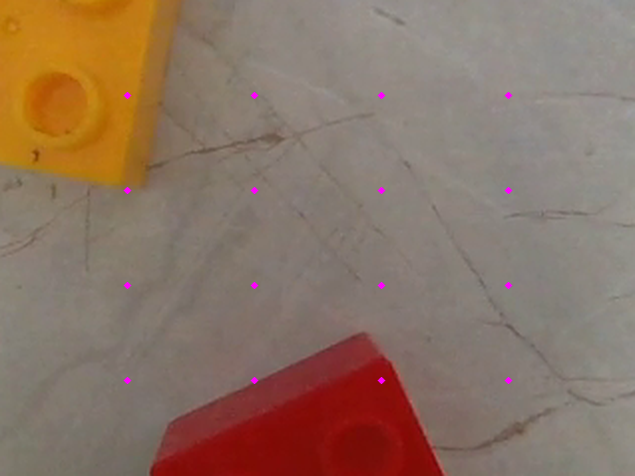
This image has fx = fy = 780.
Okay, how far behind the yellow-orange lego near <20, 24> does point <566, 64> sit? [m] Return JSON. {"answer_m": 0.024}
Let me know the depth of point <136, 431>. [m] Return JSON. {"answer_m": 0.109}
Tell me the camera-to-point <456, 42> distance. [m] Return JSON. {"answer_m": 0.110}
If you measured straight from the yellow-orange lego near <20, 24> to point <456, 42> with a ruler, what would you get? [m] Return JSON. {"answer_m": 0.058}
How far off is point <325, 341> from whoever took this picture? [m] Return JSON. {"answer_m": 0.111}
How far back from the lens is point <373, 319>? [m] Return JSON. {"answer_m": 0.111}
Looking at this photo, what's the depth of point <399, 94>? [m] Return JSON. {"answer_m": 0.110}
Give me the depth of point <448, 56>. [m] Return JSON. {"answer_m": 0.110}
